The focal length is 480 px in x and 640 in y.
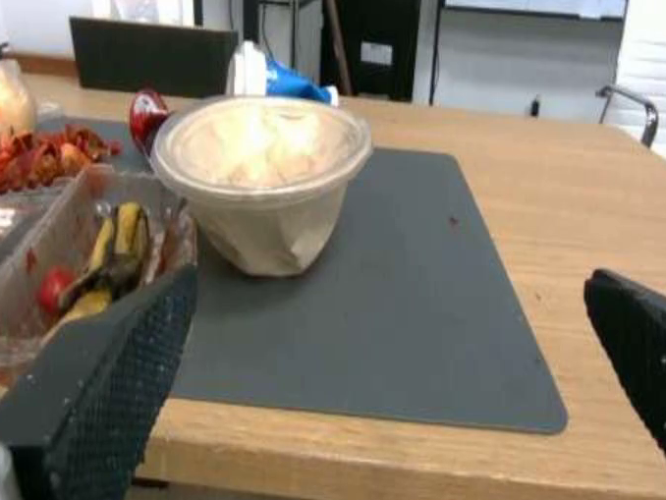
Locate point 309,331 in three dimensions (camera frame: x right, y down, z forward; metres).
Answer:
(-0.014, 0.037, 0.287)

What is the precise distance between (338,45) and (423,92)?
0.540 metres

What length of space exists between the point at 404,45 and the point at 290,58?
1036 millimetres

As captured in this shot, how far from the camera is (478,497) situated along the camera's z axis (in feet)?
0.683

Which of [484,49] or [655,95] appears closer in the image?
[655,95]

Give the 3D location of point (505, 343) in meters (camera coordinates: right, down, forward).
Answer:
(0.105, 0.043, 0.285)

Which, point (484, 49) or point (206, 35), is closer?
point (206, 35)

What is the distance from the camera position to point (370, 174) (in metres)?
0.509

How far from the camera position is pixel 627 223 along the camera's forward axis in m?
0.444

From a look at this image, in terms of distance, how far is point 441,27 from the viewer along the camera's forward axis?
2.671 metres

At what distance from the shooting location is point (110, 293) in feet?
0.905

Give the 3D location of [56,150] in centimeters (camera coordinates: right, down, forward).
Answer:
(-25.7, -6.9, 44.8)

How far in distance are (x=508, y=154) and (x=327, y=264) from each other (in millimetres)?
357

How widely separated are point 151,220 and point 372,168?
24.8 centimetres

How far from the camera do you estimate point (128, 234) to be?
30.6cm

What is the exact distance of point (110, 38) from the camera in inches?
28.10

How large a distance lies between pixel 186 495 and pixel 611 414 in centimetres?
108.2

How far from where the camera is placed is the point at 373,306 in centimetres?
31.1

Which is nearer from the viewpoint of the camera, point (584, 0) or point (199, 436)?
point (199, 436)

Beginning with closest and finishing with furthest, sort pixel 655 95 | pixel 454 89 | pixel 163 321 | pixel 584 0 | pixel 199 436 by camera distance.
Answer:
pixel 163 321, pixel 199 436, pixel 655 95, pixel 584 0, pixel 454 89

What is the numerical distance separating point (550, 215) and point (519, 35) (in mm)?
2535

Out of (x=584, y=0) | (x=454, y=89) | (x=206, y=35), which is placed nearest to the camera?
(x=206, y=35)

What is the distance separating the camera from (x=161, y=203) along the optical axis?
389 mm
